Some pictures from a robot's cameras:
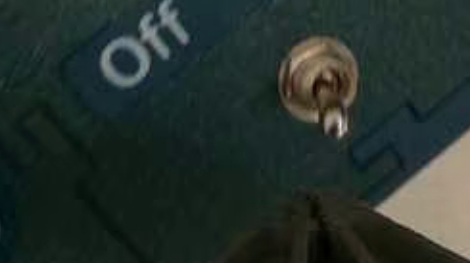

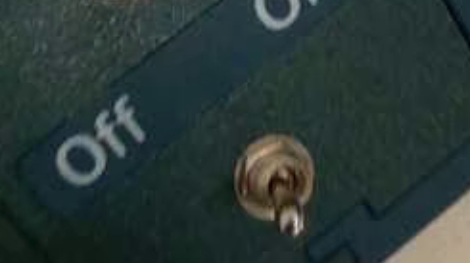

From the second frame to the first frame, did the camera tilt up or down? down
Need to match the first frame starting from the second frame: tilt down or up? down
